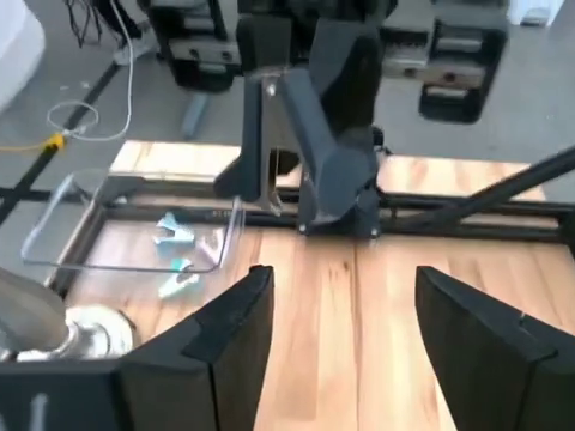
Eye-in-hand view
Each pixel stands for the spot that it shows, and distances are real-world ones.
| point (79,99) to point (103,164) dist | 642 millimeters |
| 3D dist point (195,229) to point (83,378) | 578 millimeters |
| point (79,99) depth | 2324 millimeters |
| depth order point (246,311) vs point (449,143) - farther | point (449,143) |
